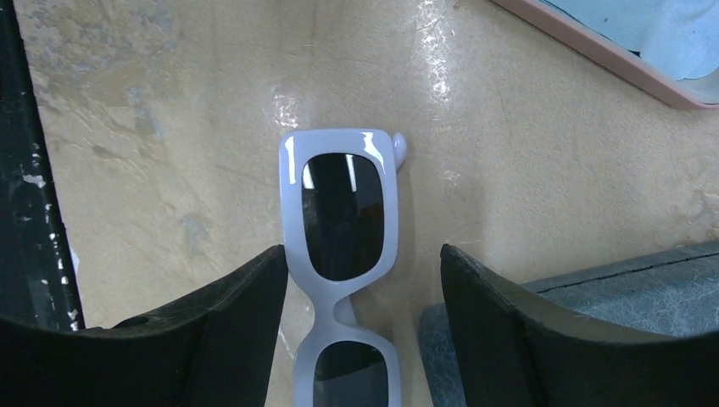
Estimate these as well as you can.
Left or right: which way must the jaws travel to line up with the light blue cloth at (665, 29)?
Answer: right
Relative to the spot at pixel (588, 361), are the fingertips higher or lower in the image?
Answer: higher
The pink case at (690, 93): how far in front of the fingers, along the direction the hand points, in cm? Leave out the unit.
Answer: 4.7
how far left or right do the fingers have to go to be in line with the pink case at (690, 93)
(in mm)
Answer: right by 129
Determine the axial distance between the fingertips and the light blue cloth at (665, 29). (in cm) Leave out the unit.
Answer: 6.2
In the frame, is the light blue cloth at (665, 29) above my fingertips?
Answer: yes
